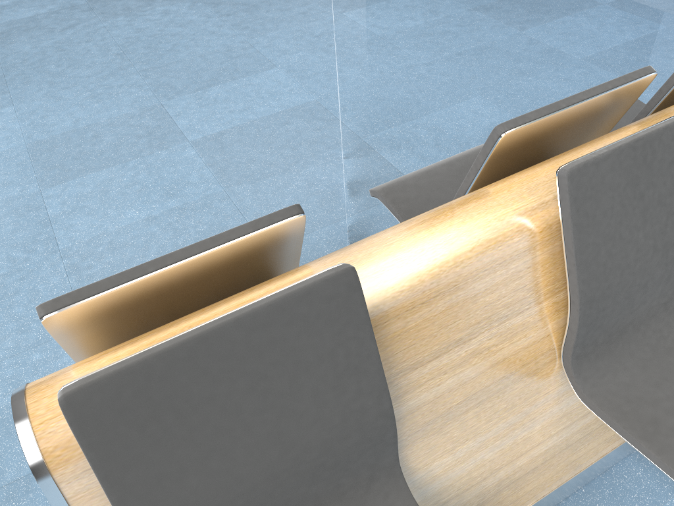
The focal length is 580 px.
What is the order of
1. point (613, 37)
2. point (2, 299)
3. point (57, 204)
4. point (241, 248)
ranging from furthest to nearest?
point (613, 37), point (57, 204), point (2, 299), point (241, 248)

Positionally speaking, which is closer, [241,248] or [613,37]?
[241,248]

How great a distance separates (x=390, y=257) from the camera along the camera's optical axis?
44.8 inches

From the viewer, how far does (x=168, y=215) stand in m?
2.56

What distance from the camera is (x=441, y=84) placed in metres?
3.27

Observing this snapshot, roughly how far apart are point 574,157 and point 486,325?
45 centimetres

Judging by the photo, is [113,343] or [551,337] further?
[551,337]

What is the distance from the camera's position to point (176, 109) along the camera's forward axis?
3255 millimetres

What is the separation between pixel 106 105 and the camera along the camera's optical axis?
3341mm

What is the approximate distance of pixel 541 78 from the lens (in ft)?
10.6

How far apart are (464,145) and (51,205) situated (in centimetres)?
195

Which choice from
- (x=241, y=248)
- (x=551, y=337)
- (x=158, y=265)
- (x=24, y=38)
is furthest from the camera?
(x=24, y=38)

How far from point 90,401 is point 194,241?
1620mm

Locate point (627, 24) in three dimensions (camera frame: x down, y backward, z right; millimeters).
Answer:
(-1440, -3687, 1835)

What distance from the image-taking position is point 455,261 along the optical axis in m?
1.16

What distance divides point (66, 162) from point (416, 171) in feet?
6.16

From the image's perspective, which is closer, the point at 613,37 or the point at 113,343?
the point at 113,343

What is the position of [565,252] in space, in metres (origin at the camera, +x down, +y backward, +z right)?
(0.00, -1.22, 0.48)

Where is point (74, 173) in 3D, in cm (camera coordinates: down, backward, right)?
(-39, -285, -128)

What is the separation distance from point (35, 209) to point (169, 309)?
185 cm

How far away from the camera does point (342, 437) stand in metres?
1.06

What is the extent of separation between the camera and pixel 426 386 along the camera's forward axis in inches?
47.7

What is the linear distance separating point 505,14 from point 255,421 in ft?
12.2
